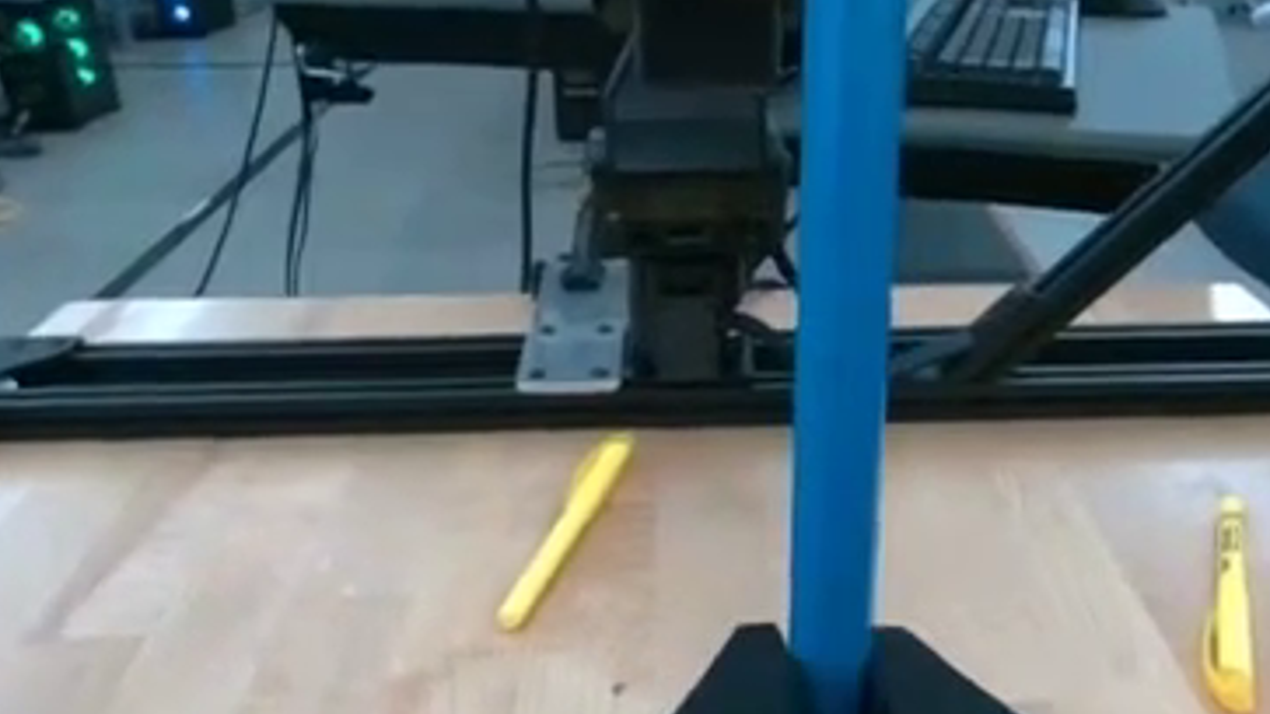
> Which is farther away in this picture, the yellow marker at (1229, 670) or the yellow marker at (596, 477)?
yellow marker at (596, 477)
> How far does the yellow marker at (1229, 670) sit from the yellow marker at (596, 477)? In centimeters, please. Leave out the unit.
26.6
